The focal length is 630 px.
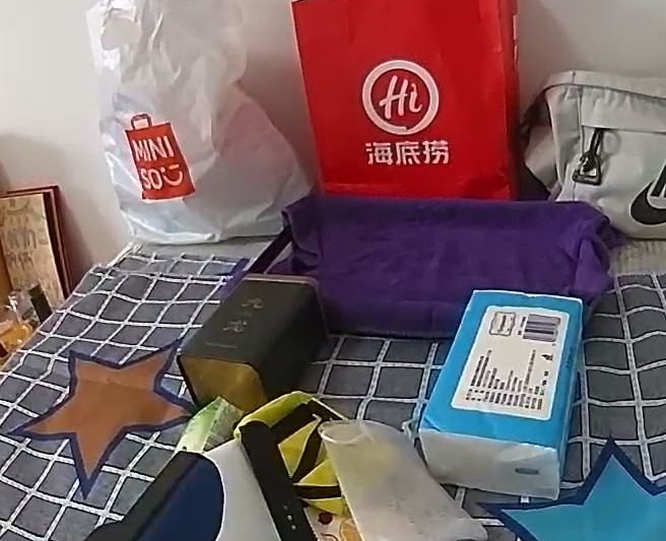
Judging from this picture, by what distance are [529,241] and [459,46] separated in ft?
0.73

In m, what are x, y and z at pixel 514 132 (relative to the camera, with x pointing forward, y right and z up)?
(0.676, 0.201, 0.158)

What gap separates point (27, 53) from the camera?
933 millimetres

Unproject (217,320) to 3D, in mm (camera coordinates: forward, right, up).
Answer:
(519, -98, -41)

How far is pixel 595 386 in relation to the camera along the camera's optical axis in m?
0.45

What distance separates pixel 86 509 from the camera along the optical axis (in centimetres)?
43.5

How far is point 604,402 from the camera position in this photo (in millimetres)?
434

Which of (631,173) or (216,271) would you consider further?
(216,271)

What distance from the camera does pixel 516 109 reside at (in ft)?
2.23

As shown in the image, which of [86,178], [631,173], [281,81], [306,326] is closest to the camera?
[306,326]

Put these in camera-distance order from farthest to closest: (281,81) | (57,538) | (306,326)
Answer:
(281,81)
(306,326)
(57,538)

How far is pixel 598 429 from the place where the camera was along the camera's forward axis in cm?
41.2

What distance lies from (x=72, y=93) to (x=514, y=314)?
821 millimetres

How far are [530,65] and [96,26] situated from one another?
20.89 inches

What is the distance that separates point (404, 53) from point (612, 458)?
45.6 centimetres

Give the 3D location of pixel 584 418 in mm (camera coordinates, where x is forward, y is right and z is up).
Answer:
(422, 181, -110)

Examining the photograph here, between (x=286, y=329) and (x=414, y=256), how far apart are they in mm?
215

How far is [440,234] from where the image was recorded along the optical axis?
688 mm

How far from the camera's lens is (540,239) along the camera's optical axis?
2.093ft

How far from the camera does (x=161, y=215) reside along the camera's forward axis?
2.493 ft

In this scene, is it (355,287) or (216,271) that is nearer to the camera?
(355,287)

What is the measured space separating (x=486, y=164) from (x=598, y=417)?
1.108ft

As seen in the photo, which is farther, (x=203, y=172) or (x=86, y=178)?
(x=86, y=178)
